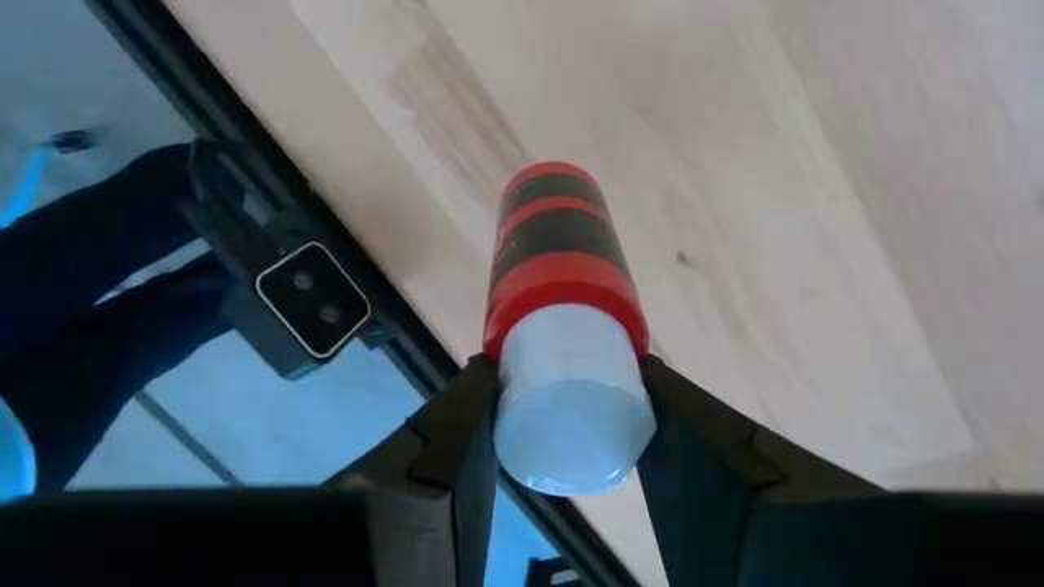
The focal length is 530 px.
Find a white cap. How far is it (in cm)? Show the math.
Position in the image: (575, 429)
Edges: (575, 304), (575, 494)
Apparent size = 494 - 304 = 190 px
True size ≈ 3.4 cm
Depth = focal length * true size / apparent size = 530 * 3.4 / 190 = 9.5 cm
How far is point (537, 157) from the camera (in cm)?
21.3
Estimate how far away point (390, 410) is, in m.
1.45
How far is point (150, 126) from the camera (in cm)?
121.0
